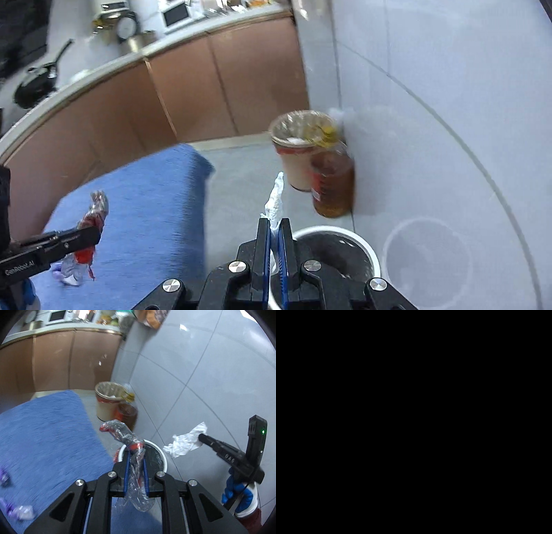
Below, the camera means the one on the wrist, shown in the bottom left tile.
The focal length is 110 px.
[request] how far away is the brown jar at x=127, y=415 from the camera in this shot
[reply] It's 29.4 in away.
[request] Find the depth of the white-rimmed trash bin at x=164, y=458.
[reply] It's about 20.7 in away.
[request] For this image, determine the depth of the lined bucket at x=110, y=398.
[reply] That's 28.5 in.
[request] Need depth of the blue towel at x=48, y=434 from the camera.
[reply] Roughly 7.8 in.
